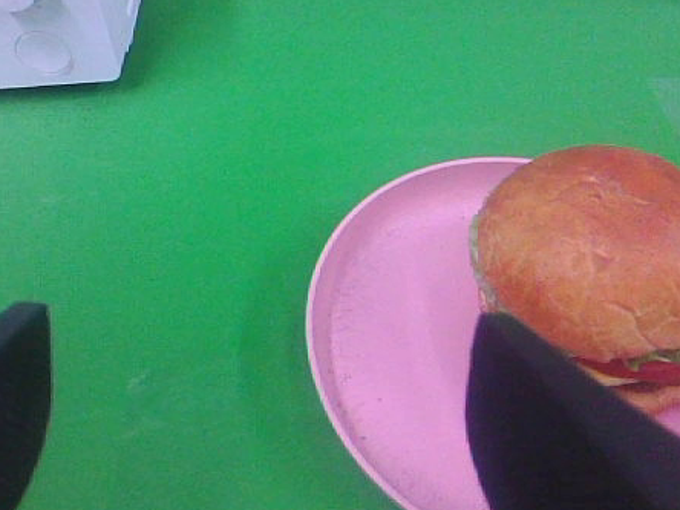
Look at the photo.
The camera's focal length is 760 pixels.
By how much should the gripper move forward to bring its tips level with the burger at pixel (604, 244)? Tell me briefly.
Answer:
About 16.4 centimetres.
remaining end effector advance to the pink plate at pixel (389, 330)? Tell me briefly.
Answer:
Roughly 22.8 centimetres.
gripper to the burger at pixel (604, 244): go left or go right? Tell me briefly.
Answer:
It's right for the burger at pixel (604, 244).
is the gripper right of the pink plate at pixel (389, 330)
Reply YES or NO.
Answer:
NO
